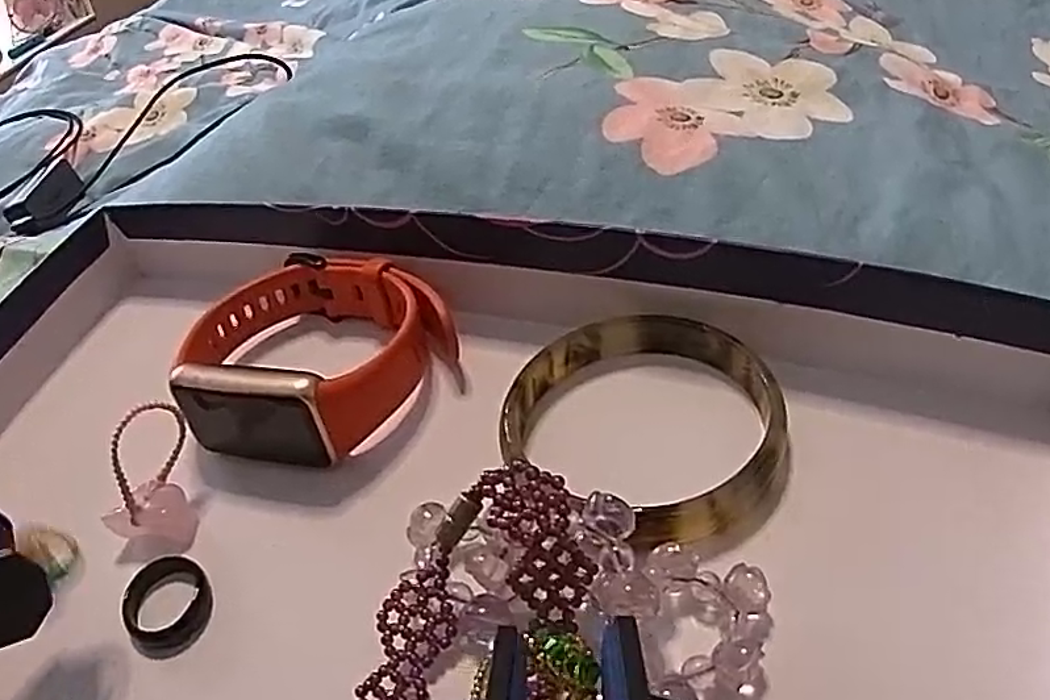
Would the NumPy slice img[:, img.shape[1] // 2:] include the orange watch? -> No
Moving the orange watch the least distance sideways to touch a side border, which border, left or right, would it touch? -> Left
